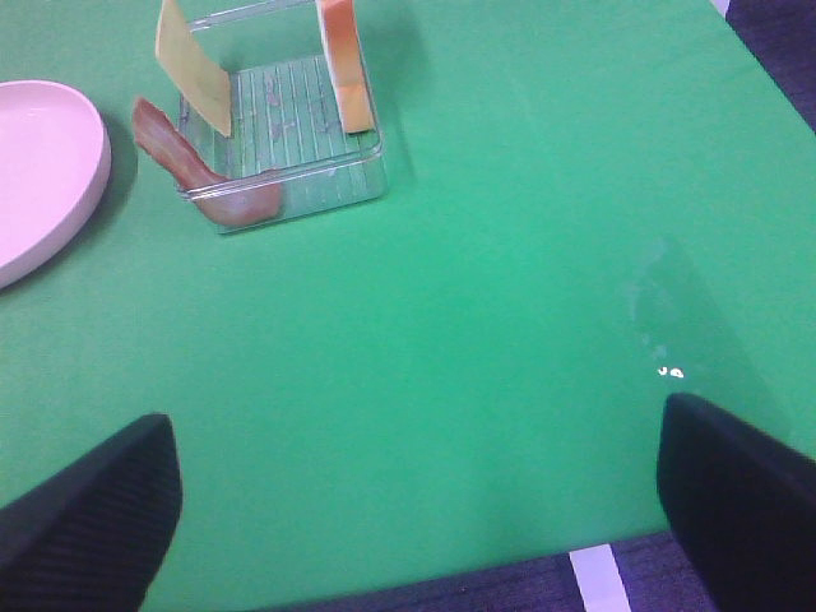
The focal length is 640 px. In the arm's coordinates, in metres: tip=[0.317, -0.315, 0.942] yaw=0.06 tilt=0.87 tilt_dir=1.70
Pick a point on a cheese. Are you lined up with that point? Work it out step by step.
Cheese: pixel (352, 107)
Spot straight below the gripper: (435, 561)
Error right in the image ≈ -0.049 m
Error up in the image ≈ 0.288 m
Image right, in the arm's axes = (cos(yaw), sin(yaw)) = (cos(0.06), sin(0.06)) = (0.998, 0.060)
Image up, in the arm's axes = (-sin(yaw), cos(yaw)) = (-0.060, 0.998)
Move = error right × image right + error up × image up = -0.049 × (0.998, 0.060) + 0.288 × (-0.060, 0.998) = (-0.066, 0.284) m
New position = tip + move = (0.317, -0.315) + (-0.066, 0.284) = (0.251, -0.031) m
Distance to move = √((-0.066)² + 0.284²) = 0.292 m
Lined up (within 0.02 m)? 0.292 ≥ 0.02, so no
